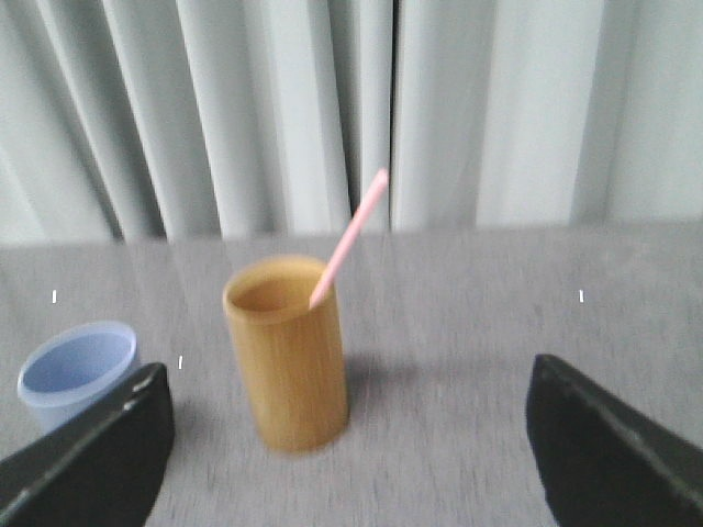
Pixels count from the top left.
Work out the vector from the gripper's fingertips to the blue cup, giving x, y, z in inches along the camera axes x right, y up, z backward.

(-8.2, -2.2, -11.9)

